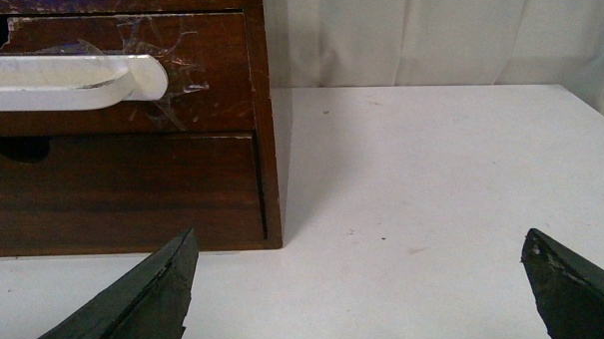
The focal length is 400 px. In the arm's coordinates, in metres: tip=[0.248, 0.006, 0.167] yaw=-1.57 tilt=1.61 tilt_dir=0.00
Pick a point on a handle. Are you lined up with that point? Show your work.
Handle: pixel (125, 77)
Going straight down, the gripper lands: below the picture
Offset right in the picture ≈ -0.128 m
Offset up in the picture ≈ 0.157 m
Picture right, in the arm's axes = (cos(yaw), sin(yaw)) = (cos(-1.57), sin(-1.57)) = (0.001, -1.000)
Picture up, in the arm's axes = (-sin(yaw), cos(yaw)) = (1.000, 0.001)
Move = offset right × picture right + offset up × picture up = -0.128 × (0.001, -1.000) + 0.157 × (1.000, 0.001) = (0.157, 0.128) m
Target = tip + move = (0.248, 0.006) + (0.157, 0.128) = (0.405, 0.134) m
Distance to move = √(0.157² + 0.128²) = 0.203 m
Lined up (within 0.02 m)? 0.203 ≥ 0.02, so no
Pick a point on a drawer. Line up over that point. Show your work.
Drawer: pixel (123, 193)
Going straight down, the gripper lands: below the picture
Offset right in the picture ≈ -0.161 m
Offset up in the picture ≈ 0.173 m
Picture right, in the arm's axes = (cos(yaw), sin(yaw)) = (cos(-1.57), sin(-1.57)) = (0.001, -1.000)
Picture up, in the arm's axes = (-sin(yaw), cos(yaw)) = (1.000, 0.001)
Move = offset right × picture right + offset up × picture up = -0.161 × (0.001, -1.000) + 0.173 × (1.000, 0.001) = (0.173, 0.161) m
Target = tip + move = (0.248, 0.006) + (0.173, 0.161) = (0.421, 0.167) m
Distance to move = √(0.173² + 0.161²) = 0.236 m
Lined up before the move (within 0.02 m)? 0.236 ≥ 0.02, so no
